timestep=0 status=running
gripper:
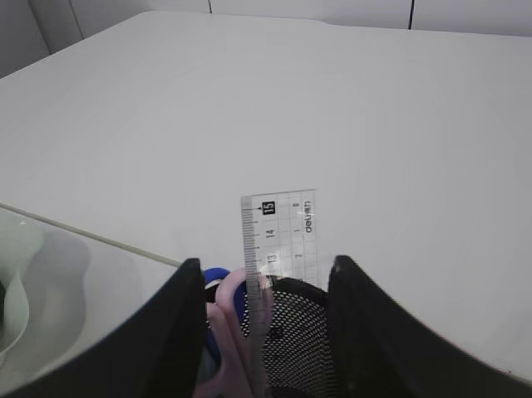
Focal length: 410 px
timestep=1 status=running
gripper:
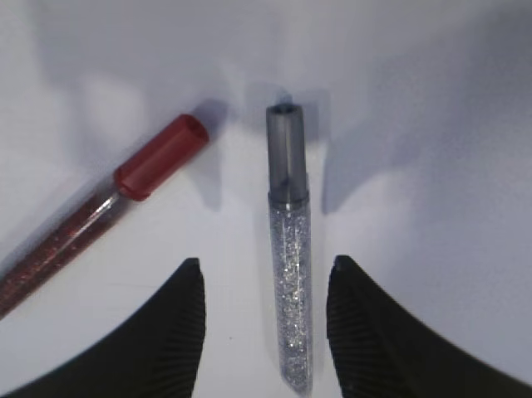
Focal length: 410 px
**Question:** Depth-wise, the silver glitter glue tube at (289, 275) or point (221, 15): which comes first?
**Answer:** point (221, 15)

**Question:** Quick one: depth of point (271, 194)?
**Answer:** around 13.6 cm

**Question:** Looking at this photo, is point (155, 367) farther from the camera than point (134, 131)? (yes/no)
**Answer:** no

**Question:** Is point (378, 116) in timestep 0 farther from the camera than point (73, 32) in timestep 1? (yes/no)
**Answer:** yes

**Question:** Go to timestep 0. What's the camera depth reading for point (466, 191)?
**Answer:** around 35.6 cm

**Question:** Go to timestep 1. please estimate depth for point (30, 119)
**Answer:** around 13.6 cm

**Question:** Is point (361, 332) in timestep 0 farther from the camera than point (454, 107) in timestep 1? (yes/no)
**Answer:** no

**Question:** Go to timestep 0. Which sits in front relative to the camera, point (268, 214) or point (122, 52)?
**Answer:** point (268, 214)

